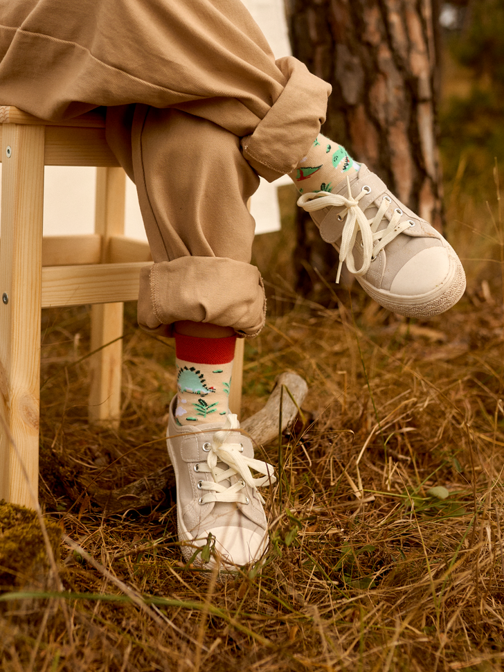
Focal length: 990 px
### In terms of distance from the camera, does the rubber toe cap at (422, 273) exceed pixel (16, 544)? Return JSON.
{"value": true}

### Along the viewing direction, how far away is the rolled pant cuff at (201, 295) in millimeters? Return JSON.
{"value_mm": 859}

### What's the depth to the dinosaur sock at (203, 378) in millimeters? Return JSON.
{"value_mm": 923}

